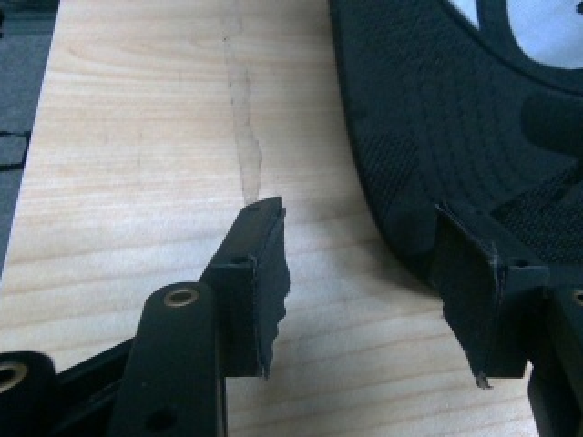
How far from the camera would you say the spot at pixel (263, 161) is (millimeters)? Somewhere near 154 millimeters.
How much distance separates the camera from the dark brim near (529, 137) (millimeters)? Around 139 millimeters.
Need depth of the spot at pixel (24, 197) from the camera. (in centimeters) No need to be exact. I'd say 15 centimeters.
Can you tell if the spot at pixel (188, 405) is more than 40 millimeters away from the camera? yes
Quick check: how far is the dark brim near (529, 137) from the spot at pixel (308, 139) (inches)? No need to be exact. Around 3 inches, point to point.
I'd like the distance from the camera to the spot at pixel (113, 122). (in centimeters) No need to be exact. It's 16 centimeters away.
